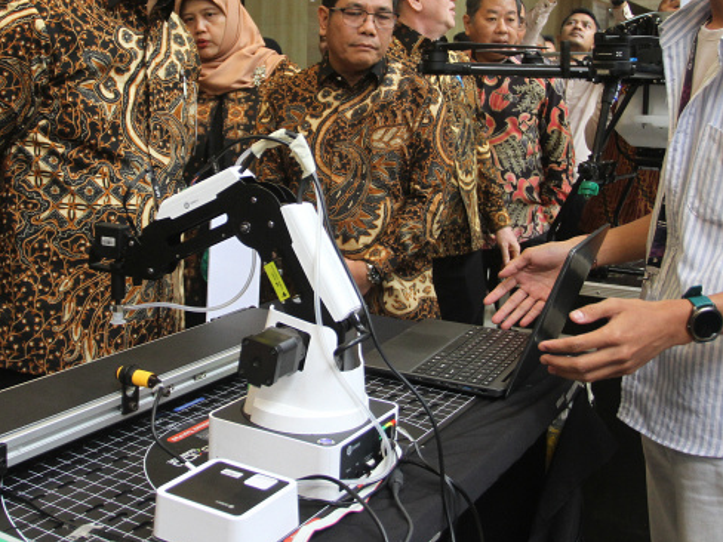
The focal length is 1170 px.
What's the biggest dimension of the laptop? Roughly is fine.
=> Around 0.3m long.
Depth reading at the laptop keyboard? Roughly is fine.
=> Estimated at 1.5m.
